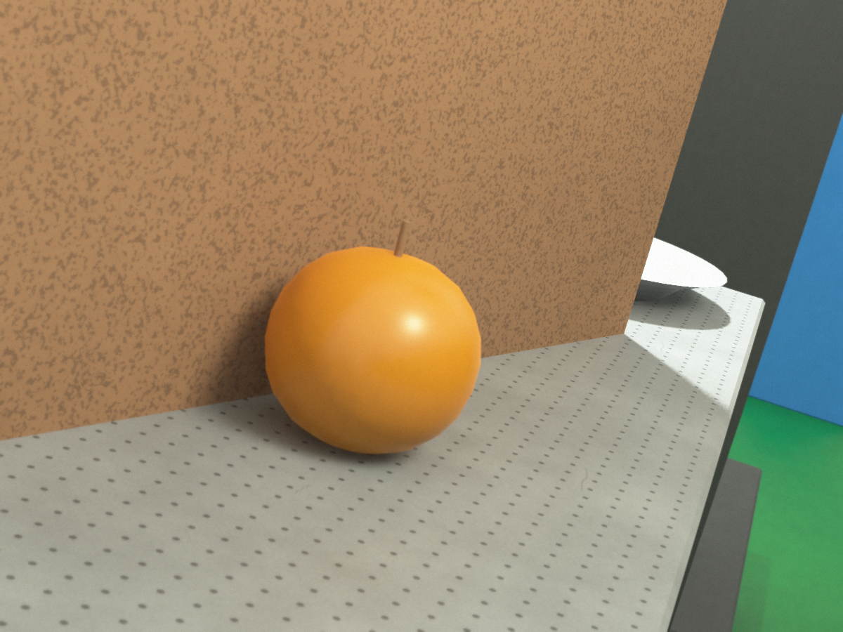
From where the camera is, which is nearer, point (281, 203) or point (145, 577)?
point (145, 577)

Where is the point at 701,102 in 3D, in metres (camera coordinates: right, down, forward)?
(0.192, -0.146, 1.019)

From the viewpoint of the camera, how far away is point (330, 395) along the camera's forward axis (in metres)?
0.398

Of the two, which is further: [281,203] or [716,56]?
[716,56]

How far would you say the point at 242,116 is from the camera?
39.6 cm

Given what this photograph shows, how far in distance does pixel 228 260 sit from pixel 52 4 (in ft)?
0.336

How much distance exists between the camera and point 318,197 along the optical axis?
437 mm

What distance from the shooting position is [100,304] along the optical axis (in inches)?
14.87

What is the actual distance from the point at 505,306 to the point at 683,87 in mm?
132

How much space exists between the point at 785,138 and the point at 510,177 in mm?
535

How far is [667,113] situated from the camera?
609 mm

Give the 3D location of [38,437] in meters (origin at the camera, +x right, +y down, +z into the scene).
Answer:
(-0.096, 0.031, 0.374)

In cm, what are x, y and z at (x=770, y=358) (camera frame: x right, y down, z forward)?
(86.1, 10.5, 366.8)

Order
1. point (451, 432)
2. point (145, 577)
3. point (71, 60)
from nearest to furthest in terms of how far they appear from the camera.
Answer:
point (145, 577)
point (71, 60)
point (451, 432)

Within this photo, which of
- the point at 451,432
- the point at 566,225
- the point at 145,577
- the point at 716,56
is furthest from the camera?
the point at 716,56

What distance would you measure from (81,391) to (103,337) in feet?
0.050

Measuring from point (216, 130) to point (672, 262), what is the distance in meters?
0.436

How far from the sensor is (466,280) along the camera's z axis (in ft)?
1.719

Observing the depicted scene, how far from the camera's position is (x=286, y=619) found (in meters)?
0.316

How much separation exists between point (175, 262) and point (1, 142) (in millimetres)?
73

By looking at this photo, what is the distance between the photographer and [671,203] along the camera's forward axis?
103.6cm

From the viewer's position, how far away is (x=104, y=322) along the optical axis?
381mm

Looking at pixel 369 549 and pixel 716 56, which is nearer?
pixel 369 549
